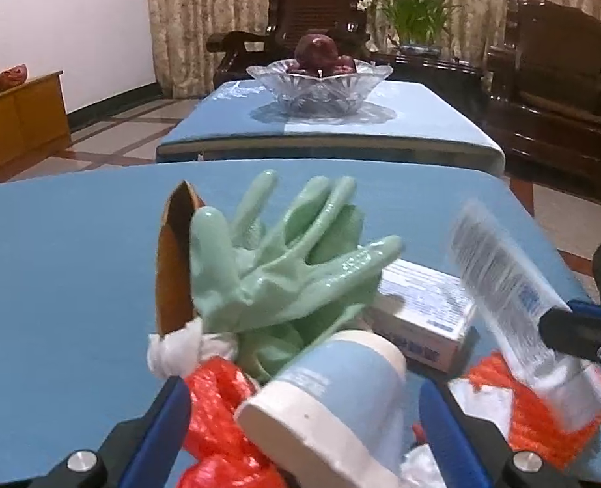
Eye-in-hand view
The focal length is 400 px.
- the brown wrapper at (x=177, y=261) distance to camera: 0.208m.
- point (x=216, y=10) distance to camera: 3.003m.
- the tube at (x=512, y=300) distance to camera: 0.168m.
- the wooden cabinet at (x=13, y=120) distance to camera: 2.112m.
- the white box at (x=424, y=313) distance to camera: 0.221m.
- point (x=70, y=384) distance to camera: 0.219m.
